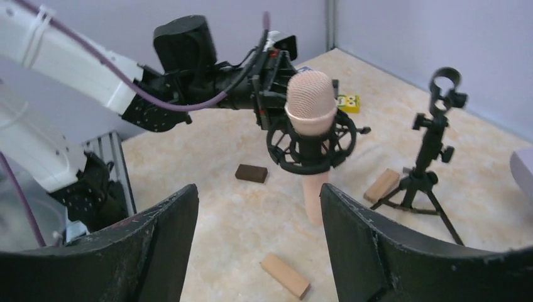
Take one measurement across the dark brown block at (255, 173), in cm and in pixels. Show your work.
Real size ≈ 6.4 cm
Edge pixels: (236, 170), (266, 176)
Size in pixels = √((266 − 236)² + (176 − 170)²) = 31 px
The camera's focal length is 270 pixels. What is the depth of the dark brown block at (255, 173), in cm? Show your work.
Depth = focal length × real size / size in pixels = 270 × 6.4 / 31 = 55.7 cm
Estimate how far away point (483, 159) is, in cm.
49.5
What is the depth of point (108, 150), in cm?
68.6
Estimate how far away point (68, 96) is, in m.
0.64
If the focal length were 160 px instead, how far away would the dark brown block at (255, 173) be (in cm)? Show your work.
Depth = focal length × real size / size in pixels = 160 × 6.4 / 31 = 33.0 cm
